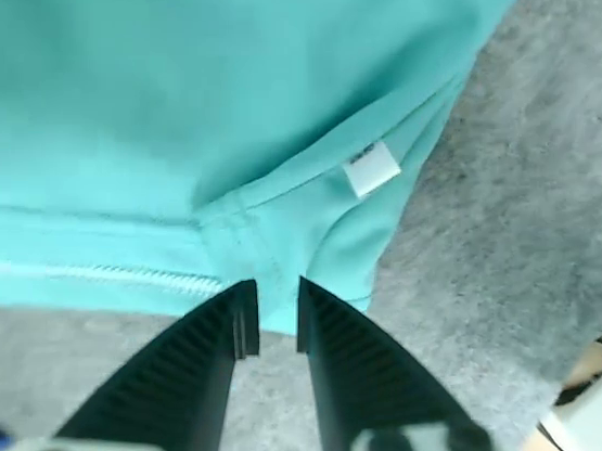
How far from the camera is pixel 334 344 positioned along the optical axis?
10.7 cm

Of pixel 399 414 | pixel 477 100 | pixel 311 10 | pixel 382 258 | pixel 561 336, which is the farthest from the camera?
pixel 561 336

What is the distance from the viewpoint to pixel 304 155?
150mm

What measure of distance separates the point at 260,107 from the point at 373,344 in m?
0.077

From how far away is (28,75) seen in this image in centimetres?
13.4

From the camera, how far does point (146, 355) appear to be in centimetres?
10.1

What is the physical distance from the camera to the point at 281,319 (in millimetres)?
173

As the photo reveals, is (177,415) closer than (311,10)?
Yes

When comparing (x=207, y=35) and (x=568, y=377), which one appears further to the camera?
(x=568, y=377)

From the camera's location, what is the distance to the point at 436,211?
0.578ft

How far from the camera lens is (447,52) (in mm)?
139

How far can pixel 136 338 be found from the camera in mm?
190

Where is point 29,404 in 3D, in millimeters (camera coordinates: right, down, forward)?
(-112, 74, 201)

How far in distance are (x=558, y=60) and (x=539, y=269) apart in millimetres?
80

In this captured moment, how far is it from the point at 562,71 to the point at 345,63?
0.233 feet

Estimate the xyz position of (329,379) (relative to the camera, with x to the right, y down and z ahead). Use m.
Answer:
(0.005, 0.030, 0.097)

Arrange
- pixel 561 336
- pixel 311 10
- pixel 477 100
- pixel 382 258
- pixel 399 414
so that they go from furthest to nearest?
pixel 561 336 → pixel 382 258 → pixel 477 100 → pixel 311 10 → pixel 399 414

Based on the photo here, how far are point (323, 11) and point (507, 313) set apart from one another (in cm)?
14.1

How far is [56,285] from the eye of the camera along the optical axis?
0.545 ft

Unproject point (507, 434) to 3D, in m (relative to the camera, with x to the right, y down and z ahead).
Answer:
(0.099, 0.100, 0.241)

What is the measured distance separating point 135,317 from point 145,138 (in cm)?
7.4

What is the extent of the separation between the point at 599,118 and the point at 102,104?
0.159m

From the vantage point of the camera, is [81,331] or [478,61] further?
[81,331]
